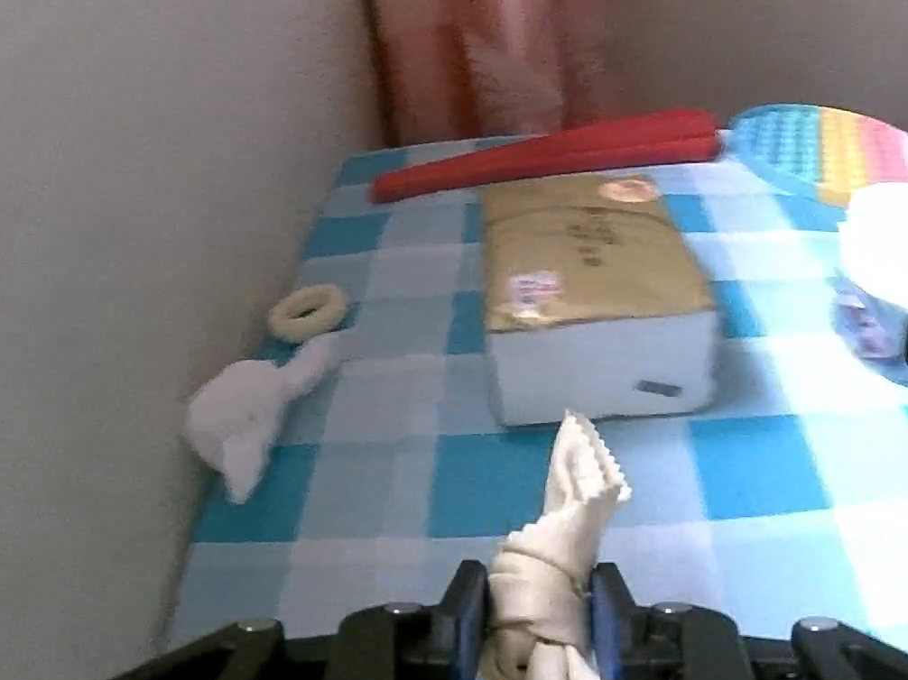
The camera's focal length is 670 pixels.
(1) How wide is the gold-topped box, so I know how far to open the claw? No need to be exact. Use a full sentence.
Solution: To grasp the gold-topped box, the gripper must open about 9cm.
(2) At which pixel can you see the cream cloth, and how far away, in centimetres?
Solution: 562,535, 15cm
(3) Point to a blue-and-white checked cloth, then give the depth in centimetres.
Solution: 774,499, 26cm
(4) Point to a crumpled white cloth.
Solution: 246,413
